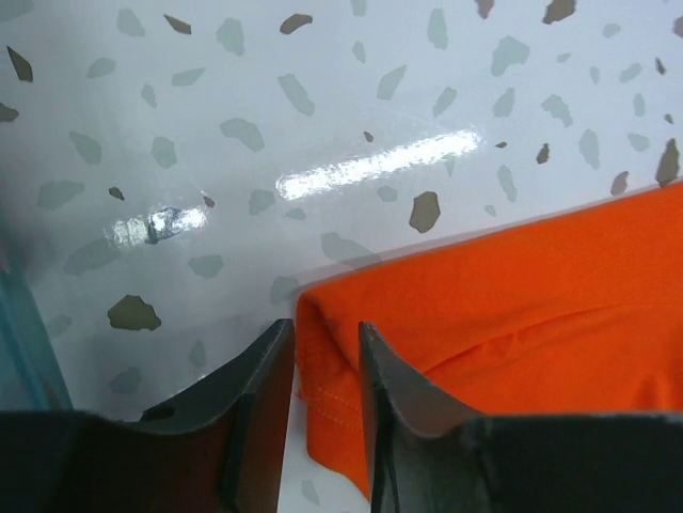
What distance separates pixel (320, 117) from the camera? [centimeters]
17.4
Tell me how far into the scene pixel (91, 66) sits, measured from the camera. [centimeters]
15.3
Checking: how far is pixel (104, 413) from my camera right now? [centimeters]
16.7
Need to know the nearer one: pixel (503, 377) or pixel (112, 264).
pixel (112, 264)
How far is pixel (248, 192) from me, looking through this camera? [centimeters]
17.1
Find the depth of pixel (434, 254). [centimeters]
18.7
